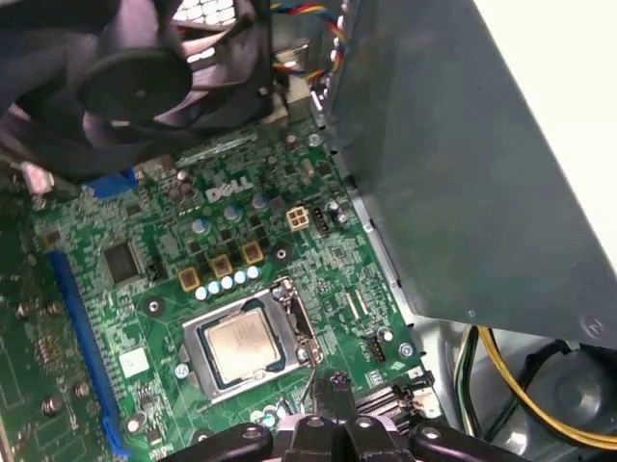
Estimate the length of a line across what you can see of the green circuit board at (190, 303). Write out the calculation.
Physical size ~ 17.3 cm
Endpoints: (20, 367), (367, 238)
Size in pixels = sqrt((367 - 20)**2 + (367 - 238)**2) = 370 px
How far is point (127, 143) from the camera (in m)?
0.161
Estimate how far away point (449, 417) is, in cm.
21.6
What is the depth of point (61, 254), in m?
0.203
